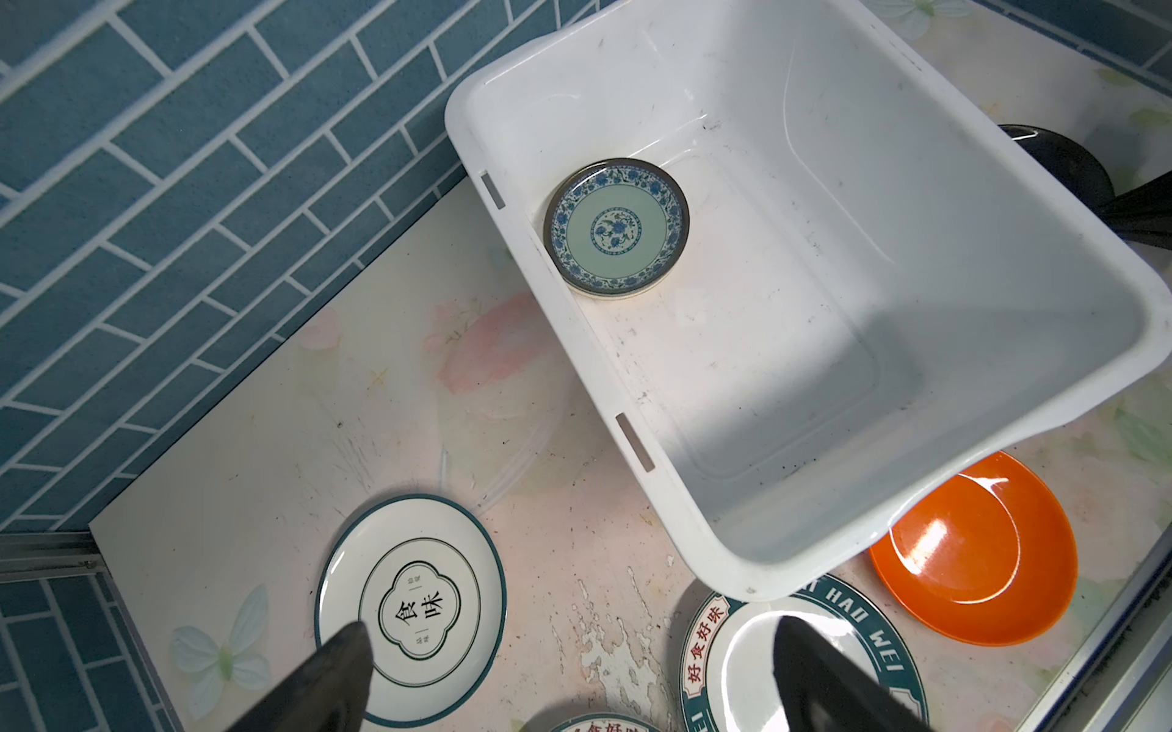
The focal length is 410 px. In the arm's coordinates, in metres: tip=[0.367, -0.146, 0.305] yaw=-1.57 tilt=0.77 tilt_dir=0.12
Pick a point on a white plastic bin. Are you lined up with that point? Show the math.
White plastic bin: pixel (897, 308)
Going straight down, the gripper lands at: (603, 562)
Error right in the picture ≈ 0.276 m
Error up in the picture ≈ 0.204 m
Picture right, in the arm's axes = (cos(yaw), sin(yaw)) = (cos(-1.57), sin(-1.57)) = (0.001, -1.000)
Picture up, in the arm's axes = (-sin(yaw), cos(yaw)) = (1.000, 0.001)
Move = error right * picture right + error up * picture up = 0.276 * (0.001, -1.000) + 0.204 * (1.000, 0.001) = (0.204, -0.276) m
Goal = tip + move = (0.367, -0.146) + (0.204, -0.276) = (0.571, -0.422) m
Distance to move = sqrt(0.204^2 + (-0.276)^2) = 0.343 m
Lined up (within 0.02 m)? 0.343 >= 0.02, so no
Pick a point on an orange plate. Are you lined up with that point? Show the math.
Orange plate: pixel (974, 560)
Going straight down, the gripper lands at: (603, 562)
Error right in the picture ≈ 0.308 m
Error up in the picture ≈ 0.001 m
Picture right, in the arm's axes = (cos(yaw), sin(yaw)) = (cos(-1.57), sin(-1.57)) = (0.001, -1.000)
Picture up, in the arm's axes = (-sin(yaw), cos(yaw)) = (1.000, 0.001)
Move = error right * picture right + error up * picture up = 0.308 * (0.001, -1.000) + 0.001 * (1.000, 0.001) = (0.001, -0.308) m
Goal = tip + move = (0.367, -0.146) + (0.001, -0.308) = (0.368, -0.454) m
Distance to move = sqrt(0.001^2 + (-0.308)^2) = 0.308 m
Lined up (within 0.02 m)? 0.308 >= 0.02, so no
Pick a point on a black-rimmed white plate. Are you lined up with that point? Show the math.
Black-rimmed white plate: pixel (412, 575)
Going straight down, the gripper lands at: (603, 562)
Error right in the picture ≈ -0.180 m
Error up in the picture ≈ -0.010 m
Picture right, in the arm's axes = (cos(yaw), sin(yaw)) = (cos(-1.57), sin(-1.57)) = (0.001, -1.000)
Picture up, in the arm's axes = (-sin(yaw), cos(yaw)) = (1.000, 0.001)
Move = error right * picture right + error up * picture up = -0.180 * (0.001, -1.000) + (-0.010) * (1.000, 0.001) = (-0.010, 0.180) m
Goal = tip + move = (0.367, -0.146) + (-0.010, 0.180) = (0.357, 0.034) m
Distance to move = sqrt((-0.010)^2 + 0.180^2) = 0.180 m
Lined up (within 0.02 m)? 0.180 >= 0.02, so no
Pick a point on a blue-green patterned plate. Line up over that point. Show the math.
Blue-green patterned plate: pixel (616, 217)
Going straight down, the gripper lands at: (603, 562)
Error right in the picture ≈ 0.024 m
Error up in the picture ≈ 0.322 m
Picture right, in the arm's axes = (cos(yaw), sin(yaw)) = (cos(-1.57), sin(-1.57)) = (0.001, -1.000)
Picture up, in the arm's axes = (-sin(yaw), cos(yaw)) = (1.000, 0.001)
Move = error right * picture right + error up * picture up = 0.024 * (0.001, -1.000) + 0.322 * (1.000, 0.001) = (0.322, -0.024) m
Goal = tip + move = (0.367, -0.146) + (0.322, -0.024) = (0.689, -0.170) m
Distance to move = sqrt(0.322^2 + (-0.024)^2) = 0.323 m
Lined up before moving (within 0.02 m)? 0.323 >= 0.02, so no
